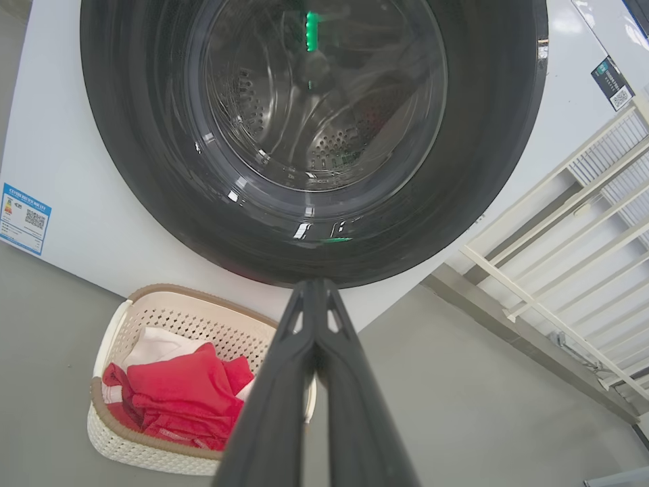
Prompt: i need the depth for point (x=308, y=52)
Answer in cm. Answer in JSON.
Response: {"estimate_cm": 36.6}

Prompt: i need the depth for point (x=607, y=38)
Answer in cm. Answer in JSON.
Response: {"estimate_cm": 34.3}

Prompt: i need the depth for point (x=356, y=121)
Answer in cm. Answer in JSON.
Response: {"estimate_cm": 40.9}

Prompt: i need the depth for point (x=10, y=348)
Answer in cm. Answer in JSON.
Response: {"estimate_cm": 41.3}

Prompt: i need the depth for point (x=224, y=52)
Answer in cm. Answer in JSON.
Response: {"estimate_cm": 36.9}

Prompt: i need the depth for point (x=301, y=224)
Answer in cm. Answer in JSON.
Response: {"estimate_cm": 45.9}

